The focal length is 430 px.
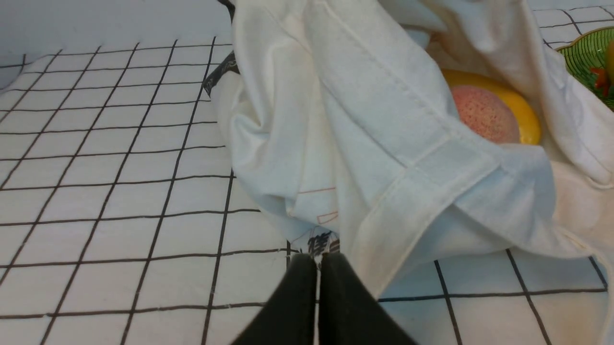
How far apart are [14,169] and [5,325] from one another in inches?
6.00

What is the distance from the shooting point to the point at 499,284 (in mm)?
257

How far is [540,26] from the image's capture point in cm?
50.7

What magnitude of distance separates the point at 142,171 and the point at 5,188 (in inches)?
4.14

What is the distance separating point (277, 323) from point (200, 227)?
230 millimetres

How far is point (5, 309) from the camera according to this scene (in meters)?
0.26

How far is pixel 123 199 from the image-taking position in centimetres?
32.5

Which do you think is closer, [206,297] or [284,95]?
[284,95]

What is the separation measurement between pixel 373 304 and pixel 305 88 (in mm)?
141

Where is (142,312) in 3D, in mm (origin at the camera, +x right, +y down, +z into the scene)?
(-97, 79, 254)

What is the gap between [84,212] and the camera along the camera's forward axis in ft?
1.04

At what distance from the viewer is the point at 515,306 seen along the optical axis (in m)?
0.25

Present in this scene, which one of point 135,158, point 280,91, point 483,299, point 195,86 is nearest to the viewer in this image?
point 280,91

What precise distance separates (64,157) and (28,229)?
79 mm

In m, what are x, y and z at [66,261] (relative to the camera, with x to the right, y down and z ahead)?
(-0.158, 0.055, 0.285)

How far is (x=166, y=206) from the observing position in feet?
1.04

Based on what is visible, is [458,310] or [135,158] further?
[135,158]

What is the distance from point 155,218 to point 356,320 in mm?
256

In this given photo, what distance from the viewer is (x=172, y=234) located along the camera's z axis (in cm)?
29.7

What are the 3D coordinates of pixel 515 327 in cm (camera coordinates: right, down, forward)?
(11.3, 8.2, 23.7)

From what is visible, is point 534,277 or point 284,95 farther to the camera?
point 534,277

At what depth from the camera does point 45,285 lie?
0.27 meters

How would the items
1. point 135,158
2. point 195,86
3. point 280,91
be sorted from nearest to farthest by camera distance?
point 280,91 → point 135,158 → point 195,86
